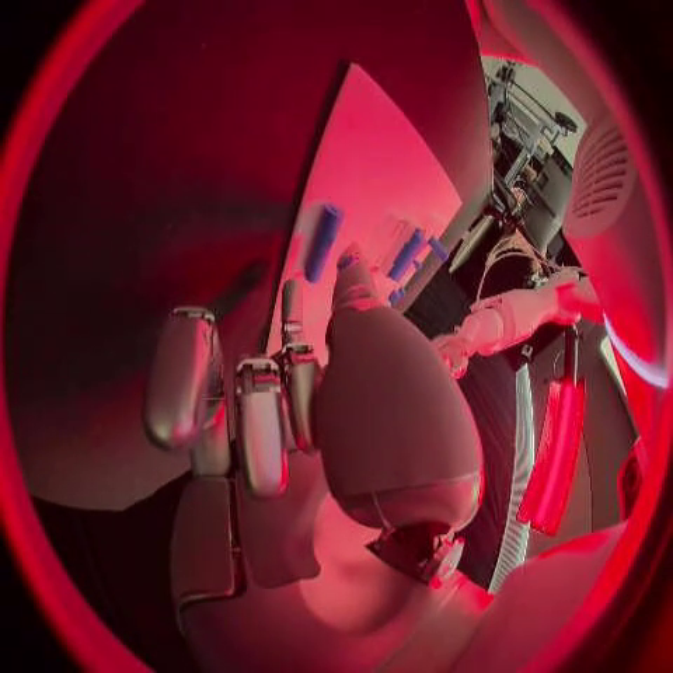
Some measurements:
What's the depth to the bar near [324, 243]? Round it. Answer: roughly 5 in
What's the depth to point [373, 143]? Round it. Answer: roughly 4 in
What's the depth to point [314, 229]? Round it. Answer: roughly 5 in
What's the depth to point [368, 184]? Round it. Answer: roughly 5 in
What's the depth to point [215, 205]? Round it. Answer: roughly 3 in
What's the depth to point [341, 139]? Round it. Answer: roughly 3 in
